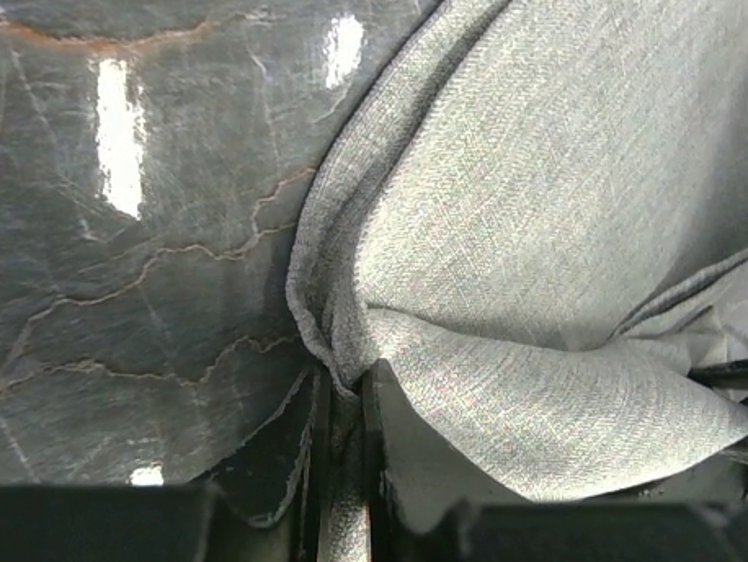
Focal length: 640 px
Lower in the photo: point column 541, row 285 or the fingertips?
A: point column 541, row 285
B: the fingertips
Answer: B
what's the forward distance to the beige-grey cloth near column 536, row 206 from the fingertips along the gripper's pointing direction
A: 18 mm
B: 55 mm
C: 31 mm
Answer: B
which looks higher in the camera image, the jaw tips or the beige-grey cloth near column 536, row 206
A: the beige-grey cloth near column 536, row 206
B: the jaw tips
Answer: A
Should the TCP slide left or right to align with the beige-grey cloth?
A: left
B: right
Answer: B
